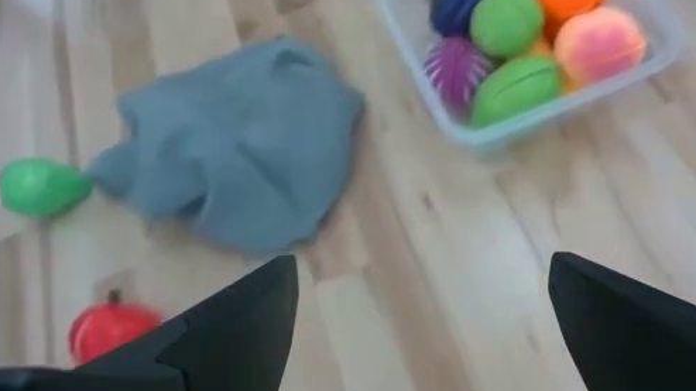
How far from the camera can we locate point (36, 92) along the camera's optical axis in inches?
19.02

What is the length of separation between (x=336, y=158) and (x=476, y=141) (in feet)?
0.36

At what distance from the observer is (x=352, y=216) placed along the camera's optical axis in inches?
14.03

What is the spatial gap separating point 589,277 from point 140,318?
0.32m

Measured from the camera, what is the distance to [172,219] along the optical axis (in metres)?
0.39

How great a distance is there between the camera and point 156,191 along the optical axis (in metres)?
0.33

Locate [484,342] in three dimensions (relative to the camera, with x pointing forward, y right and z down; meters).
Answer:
(0.302, 0.092, 0.099)

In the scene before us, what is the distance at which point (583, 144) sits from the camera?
13.15 inches

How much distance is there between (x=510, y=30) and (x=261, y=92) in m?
0.19

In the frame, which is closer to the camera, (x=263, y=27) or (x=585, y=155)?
(x=585, y=155)

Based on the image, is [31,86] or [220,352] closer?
[220,352]

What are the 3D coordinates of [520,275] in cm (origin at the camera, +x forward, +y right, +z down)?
(31.2, 12.1, 5.6)

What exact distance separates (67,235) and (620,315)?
1.450ft

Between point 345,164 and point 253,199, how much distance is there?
0.07 meters

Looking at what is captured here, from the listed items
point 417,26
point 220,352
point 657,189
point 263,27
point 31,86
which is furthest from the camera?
point 31,86

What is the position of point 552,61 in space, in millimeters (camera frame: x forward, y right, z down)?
(299, 139, -91)

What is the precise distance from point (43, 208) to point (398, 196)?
11.71 inches

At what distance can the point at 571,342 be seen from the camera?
0.307ft

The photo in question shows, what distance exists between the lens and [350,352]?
0.32 m

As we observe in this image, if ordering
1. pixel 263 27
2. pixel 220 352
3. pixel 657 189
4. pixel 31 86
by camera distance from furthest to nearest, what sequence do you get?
pixel 31 86 → pixel 263 27 → pixel 657 189 → pixel 220 352

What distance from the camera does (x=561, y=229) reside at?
1.038 ft

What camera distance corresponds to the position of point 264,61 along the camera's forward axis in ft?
1.20
